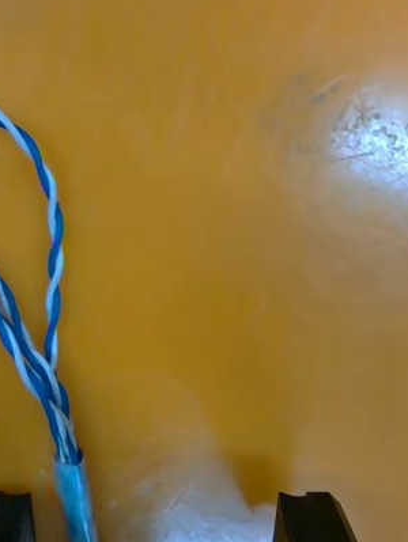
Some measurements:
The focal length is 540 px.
Prompt: Roughly how far is pixel [225, 15] from pixel [354, 150] in the actual scene?
A. 3.1 cm B. 5.5 cm
Response: A.

Prompt: how far away is pixel [354, 150] from the camera in this shot
A. 5.6 cm B. 3.4 cm C. 2.1 cm D. 9.2 cm
Response: D.

Prompt: For the log: distance between pixel [234, 391] and pixel [44, 232]?
A. 3.0 cm B. 4.5 cm
Response: B.

Prompt: What's the depth to pixel [234, 391]?
A. 1.4 cm B. 5.2 cm C. 2.7 cm D. 10.1 cm
Response: D.

Prompt: How far is pixel [44, 232] from me, looking through this camera?
A. 8.5 cm B. 17.8 cm
Response: A.

Prompt: depth from camera for pixel [302, 322]
A. 10.0 cm B. 4.7 cm
Response: A.

